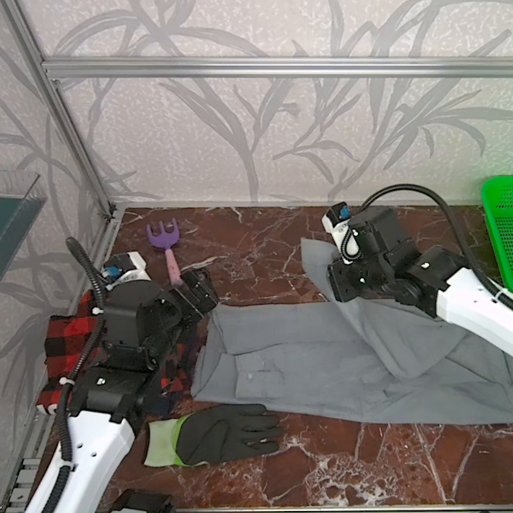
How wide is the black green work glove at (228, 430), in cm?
9.1
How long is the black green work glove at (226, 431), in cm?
19.3
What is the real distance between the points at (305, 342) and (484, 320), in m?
0.50
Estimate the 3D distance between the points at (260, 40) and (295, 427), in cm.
75.5
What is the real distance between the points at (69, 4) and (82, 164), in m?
0.37
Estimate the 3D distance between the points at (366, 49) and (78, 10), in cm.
56.0
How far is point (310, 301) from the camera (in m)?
1.06
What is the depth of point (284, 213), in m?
1.24
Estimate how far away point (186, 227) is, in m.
1.21
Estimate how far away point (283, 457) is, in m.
0.85
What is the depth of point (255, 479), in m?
0.82
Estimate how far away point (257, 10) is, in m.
0.91
